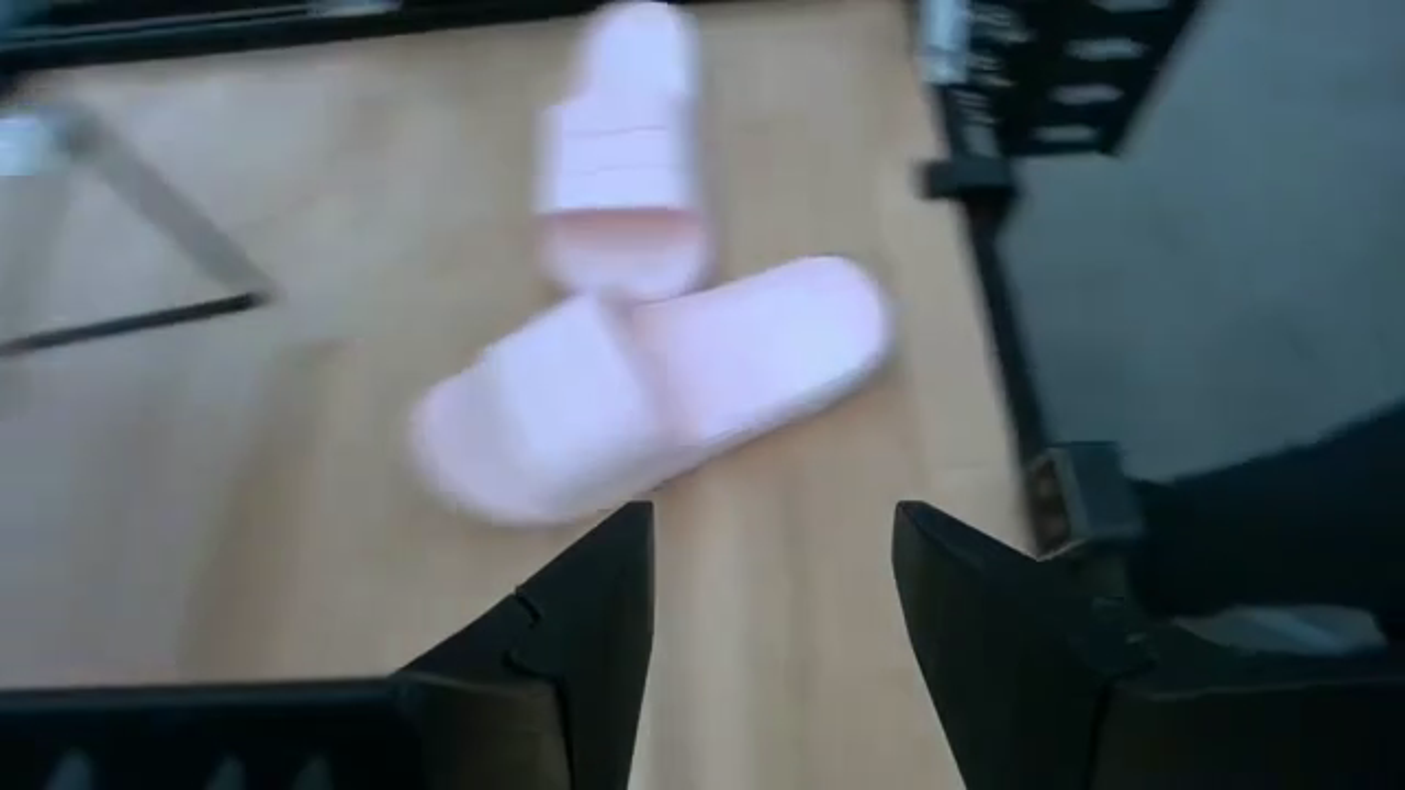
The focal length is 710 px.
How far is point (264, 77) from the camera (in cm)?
55.6
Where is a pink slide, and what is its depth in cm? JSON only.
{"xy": [622, 391], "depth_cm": 32.5}
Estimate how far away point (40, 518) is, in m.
0.390
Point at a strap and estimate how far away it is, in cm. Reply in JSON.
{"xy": [617, 139], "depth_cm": 43.1}
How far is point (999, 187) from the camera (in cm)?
46.2
